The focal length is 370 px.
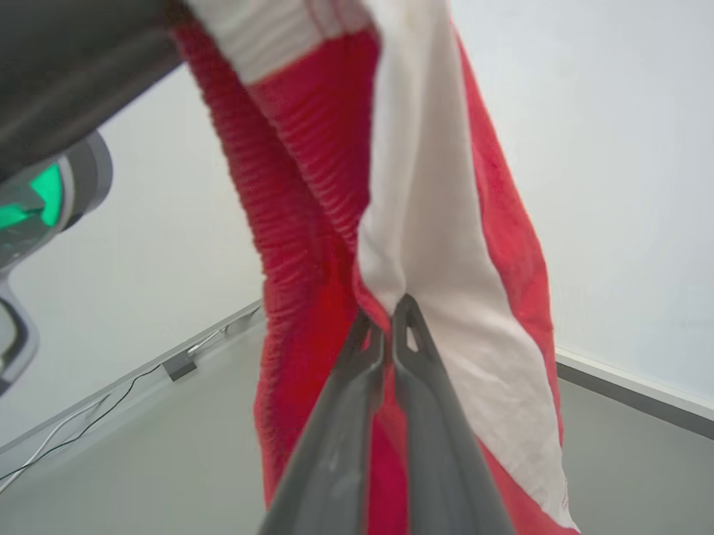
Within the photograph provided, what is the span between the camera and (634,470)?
48.2 cm

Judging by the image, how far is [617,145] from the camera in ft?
1.429

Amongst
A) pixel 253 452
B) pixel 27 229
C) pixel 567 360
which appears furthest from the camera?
pixel 253 452

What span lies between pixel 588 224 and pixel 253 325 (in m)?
0.843

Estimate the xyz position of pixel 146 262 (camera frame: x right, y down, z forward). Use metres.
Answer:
(-0.435, -0.009, 0.812)

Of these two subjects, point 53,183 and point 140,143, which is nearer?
point 53,183

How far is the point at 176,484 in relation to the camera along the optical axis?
2.180ft

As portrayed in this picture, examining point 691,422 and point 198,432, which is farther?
point 198,432

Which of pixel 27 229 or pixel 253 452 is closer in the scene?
pixel 27 229

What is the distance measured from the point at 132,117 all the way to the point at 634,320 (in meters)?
0.931

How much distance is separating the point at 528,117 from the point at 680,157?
0.664 ft

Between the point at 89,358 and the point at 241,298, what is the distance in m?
0.330

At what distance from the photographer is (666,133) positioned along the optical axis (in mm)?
390

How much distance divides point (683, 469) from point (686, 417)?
0.079 meters

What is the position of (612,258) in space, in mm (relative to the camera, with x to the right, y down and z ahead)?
(377, -15, 491)

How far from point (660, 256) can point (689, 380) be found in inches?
8.15

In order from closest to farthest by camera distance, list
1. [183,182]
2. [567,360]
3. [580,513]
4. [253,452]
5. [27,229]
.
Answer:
[27,229]
[580,513]
[567,360]
[253,452]
[183,182]

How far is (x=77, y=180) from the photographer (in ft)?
0.427

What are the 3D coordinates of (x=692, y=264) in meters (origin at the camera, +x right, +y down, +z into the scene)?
(0.437, -0.007, 0.414)

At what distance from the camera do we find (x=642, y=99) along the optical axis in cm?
39.8

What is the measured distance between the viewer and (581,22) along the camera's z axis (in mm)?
417

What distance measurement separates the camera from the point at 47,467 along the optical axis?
2.489 feet

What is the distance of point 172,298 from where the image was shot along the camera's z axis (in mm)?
864
